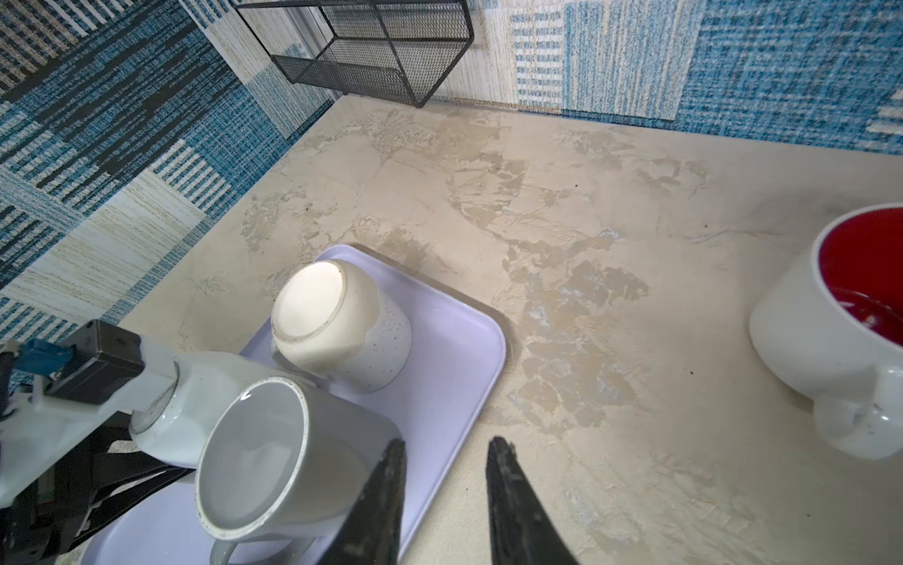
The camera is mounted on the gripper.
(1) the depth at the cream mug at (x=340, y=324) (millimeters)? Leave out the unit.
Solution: 227
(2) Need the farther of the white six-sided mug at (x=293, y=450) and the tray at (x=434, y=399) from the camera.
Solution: tray
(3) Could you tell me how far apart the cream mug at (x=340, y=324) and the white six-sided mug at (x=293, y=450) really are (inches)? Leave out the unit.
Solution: 3.2
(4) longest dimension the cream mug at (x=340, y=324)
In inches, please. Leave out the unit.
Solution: 4.6
